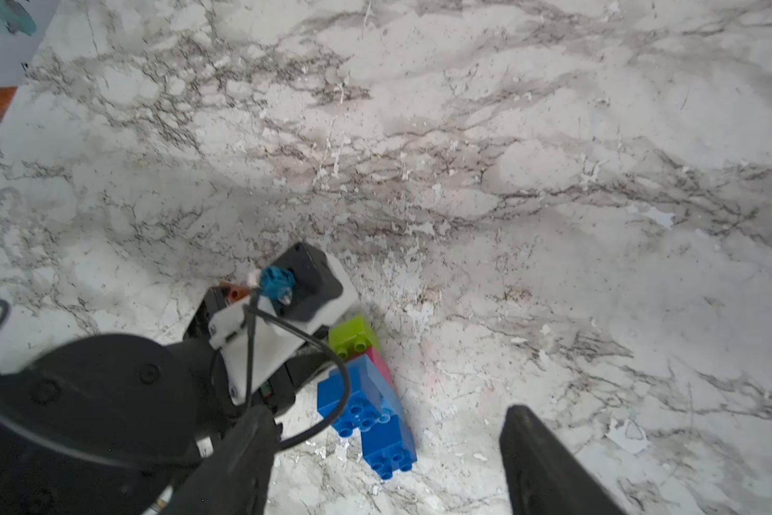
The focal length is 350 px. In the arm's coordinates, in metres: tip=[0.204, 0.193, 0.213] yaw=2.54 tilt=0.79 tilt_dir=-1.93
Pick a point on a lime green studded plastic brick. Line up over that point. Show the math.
Lime green studded plastic brick: at (350, 337)
Spot straight below the gripper: (439, 374)
Error right in the image ≈ -0.065 m
Error up in the image ≈ 0.026 m
Image right, in the arm's axes = (cos(yaw), sin(yaw)) = (cos(2.54), sin(2.54)) = (-0.824, 0.566)
Image up, in the arm's axes = (-sin(yaw), cos(yaw)) = (-0.566, -0.824)
Move = error right · image right + error up · image up = -0.065 · (-0.824, 0.566) + 0.026 · (-0.566, -0.824) = (0.039, -0.058) m
Target = tip + move = (0.204, 0.193) + (0.039, -0.058) = (0.243, 0.135) m
Length of the move = √(0.039² + (-0.058)²) = 0.070 m
Already lined up (within 0.02 m)? 0.070 ≥ 0.02, so no
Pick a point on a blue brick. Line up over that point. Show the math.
Blue brick: at (388, 442)
Spot straight below the gripper: (439, 374)
Error right in the image ≈ -0.033 m
Error up in the image ≈ -0.040 m
Image right, in the arm's axes = (cos(yaw), sin(yaw)) = (cos(2.54), sin(2.54)) = (-0.824, 0.566)
Image up, in the arm's axes = (-sin(yaw), cos(yaw)) = (-0.566, -0.824)
Move = error right · image right + error up · image up = -0.033 · (-0.824, 0.566) + (-0.040) · (-0.566, -0.824) = (0.050, 0.014) m
Target = tip + move = (0.204, 0.193) + (0.050, 0.014) = (0.254, 0.207) m
Length of the move = √(0.050² + 0.014²) = 0.052 m
Already lined up (within 0.02 m)? 0.052 ≥ 0.02, so no
